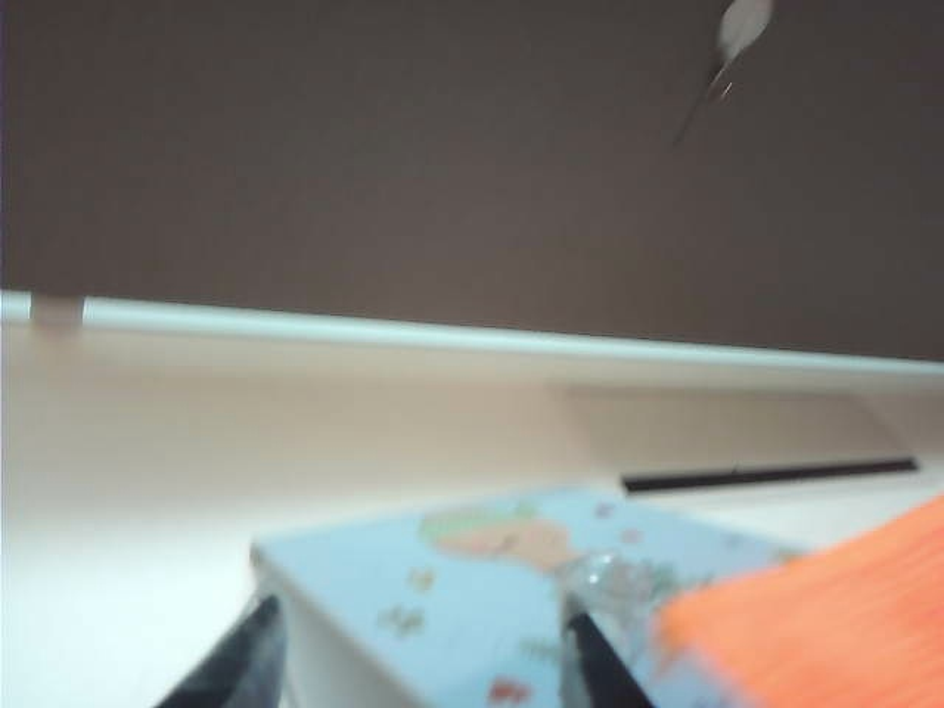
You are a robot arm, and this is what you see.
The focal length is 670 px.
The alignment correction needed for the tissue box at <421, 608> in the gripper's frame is 1.4 centimetres left and 11.0 centimetres down.
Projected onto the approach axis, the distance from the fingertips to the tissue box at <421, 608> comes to 9.6 centimetres.
